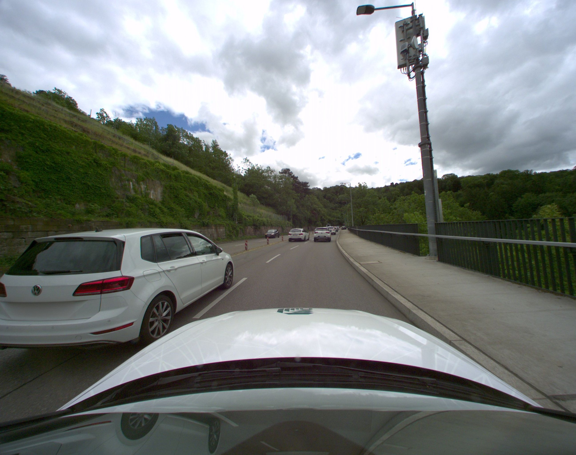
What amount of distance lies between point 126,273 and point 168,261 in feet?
2.51

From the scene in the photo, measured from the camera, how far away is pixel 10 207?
345 inches

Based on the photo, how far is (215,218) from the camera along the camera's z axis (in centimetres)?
2546

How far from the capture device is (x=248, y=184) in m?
65.8

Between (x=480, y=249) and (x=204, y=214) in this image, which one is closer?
(x=480, y=249)

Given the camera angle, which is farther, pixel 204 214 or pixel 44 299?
pixel 204 214

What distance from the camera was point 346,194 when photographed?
4540cm

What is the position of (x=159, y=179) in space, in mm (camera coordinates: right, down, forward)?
(-11946, -4132, 19347)

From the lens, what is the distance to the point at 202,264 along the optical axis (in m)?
4.19

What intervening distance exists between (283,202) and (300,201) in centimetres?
1612

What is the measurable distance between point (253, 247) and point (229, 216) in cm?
1409

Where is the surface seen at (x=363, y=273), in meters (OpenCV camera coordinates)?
(2.20, 1.44, 6.66)

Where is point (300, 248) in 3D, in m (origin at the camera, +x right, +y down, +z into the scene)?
(0.66, 1.62, 16.26)

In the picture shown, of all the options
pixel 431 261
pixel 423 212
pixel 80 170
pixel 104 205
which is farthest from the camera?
pixel 423 212

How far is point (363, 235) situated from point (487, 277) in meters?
17.2

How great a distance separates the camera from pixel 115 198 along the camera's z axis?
14.6 meters

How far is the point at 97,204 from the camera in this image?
43.5 feet

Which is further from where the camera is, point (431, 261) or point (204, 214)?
point (204, 214)

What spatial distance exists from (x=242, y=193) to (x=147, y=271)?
218 ft

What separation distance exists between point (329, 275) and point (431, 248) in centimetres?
417

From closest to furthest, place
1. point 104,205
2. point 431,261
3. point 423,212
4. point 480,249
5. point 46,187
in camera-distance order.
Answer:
point 480,249, point 431,261, point 46,187, point 104,205, point 423,212

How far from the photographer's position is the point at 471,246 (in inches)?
225

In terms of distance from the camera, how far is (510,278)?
4.60 metres
